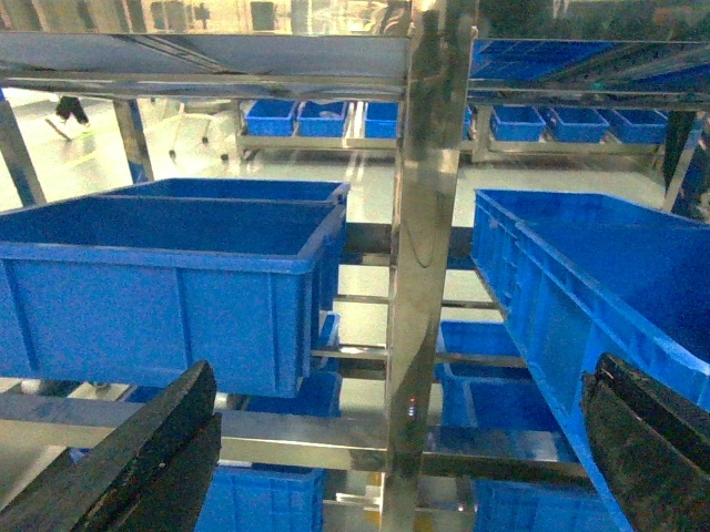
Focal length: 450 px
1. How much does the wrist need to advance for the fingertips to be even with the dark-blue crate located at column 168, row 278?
Approximately 12.9 in
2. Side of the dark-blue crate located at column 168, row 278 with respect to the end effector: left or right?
Left
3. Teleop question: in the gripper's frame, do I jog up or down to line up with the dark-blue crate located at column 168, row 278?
Down
